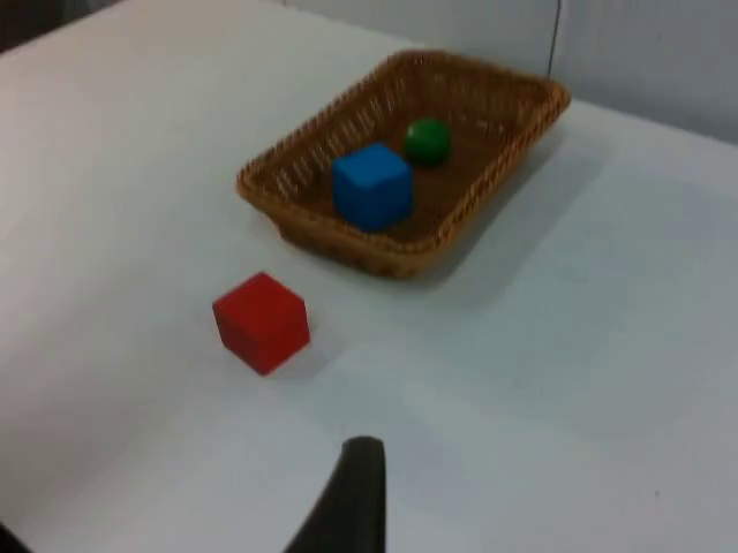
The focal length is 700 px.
If a zoomed-in crop is centered on the green ball and I want it on the red cube near (260, 316) instead, which way do I slide the crop, left or right?
Left.

Would the centre of the photo get closer to the basket near (496, 110) if the basket near (496, 110) were nudged slightly leftward?
Yes.

If the red cube near (260, 316) and the blue cube near (373, 179) swapped places, which way would the red cube near (260, 316) have to move across the image, right or left?
Right.

Claim one says the green ball is the smaller object; claim two says the basket near (496, 110) is the smaller object. Which is right, claim one or claim two?
Claim one.

A snug case is made for the basket near (496, 110) and another for the green ball. Which case should the gripper reach for to store the basket near (496, 110), the smaller box or the bigger box?
The bigger box.

